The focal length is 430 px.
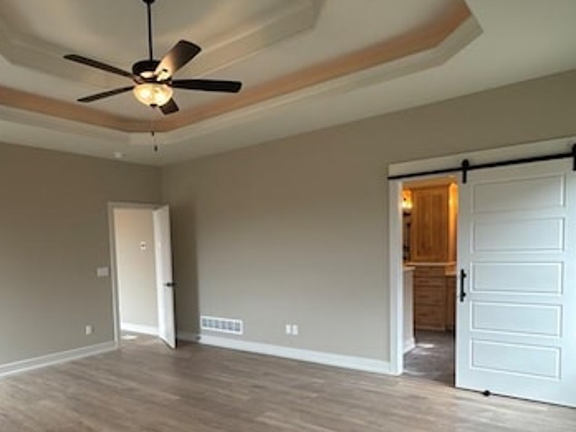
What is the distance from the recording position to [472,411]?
364 cm

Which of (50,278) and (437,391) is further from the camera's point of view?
(50,278)

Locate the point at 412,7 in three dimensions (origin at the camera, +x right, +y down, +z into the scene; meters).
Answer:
(0.81, -1.37, 3.30)

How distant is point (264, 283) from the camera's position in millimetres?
5668

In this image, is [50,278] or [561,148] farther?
[50,278]

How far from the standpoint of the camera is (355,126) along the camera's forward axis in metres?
5.06

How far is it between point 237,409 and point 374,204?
8.56 ft

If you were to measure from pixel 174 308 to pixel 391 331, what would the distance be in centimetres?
331

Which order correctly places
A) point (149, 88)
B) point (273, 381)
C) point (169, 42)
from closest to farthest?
point (149, 88) → point (169, 42) → point (273, 381)

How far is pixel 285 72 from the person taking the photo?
14.0ft

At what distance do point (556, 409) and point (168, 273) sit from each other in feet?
15.6

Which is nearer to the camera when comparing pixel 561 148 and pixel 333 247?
pixel 561 148

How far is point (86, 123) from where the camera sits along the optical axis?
4861mm

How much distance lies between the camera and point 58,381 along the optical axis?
4.27 m

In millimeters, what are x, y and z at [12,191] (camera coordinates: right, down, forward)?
(-3321, -297, 4828)

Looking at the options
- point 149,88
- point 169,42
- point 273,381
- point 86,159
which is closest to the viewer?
point 149,88

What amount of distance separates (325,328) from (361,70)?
9.21 ft

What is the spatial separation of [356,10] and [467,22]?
0.73m

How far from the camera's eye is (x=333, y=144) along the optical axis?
5194 mm

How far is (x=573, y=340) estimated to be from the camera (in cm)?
381

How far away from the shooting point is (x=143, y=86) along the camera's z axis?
299 cm

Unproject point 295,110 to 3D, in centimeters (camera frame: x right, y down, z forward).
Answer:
(3, -102, 454)

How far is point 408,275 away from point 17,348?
4.95 meters
